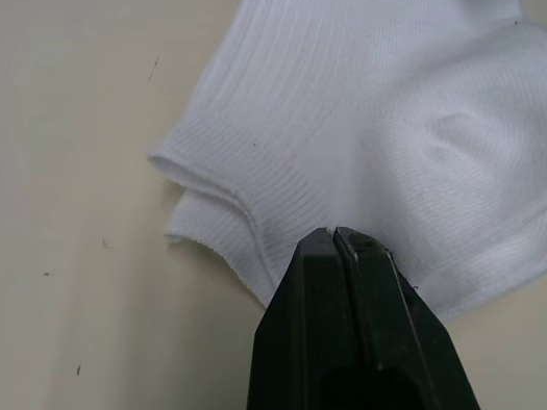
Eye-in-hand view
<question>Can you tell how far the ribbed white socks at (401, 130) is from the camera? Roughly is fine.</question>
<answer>0.09 metres</answer>
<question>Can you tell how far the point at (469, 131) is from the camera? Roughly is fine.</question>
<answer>0.09 metres</answer>
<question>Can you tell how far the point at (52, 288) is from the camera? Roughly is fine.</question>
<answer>0.12 metres</answer>
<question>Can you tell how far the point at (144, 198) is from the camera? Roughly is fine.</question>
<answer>0.12 metres</answer>
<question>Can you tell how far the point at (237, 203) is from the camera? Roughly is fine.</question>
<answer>0.10 metres</answer>
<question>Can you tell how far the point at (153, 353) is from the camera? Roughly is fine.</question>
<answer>0.10 metres</answer>
